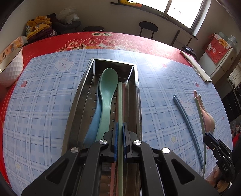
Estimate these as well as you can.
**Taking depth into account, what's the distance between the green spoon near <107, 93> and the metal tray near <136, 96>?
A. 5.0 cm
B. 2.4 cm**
A

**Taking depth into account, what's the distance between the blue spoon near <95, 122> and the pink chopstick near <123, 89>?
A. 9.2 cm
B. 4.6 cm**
A

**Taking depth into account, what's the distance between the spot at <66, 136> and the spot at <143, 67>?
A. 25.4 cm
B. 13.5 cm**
A

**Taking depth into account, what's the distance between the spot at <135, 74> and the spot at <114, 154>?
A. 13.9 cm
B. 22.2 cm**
A

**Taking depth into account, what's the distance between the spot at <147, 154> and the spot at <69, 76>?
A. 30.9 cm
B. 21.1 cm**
B

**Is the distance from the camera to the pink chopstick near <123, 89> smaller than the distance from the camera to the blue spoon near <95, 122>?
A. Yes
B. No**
B

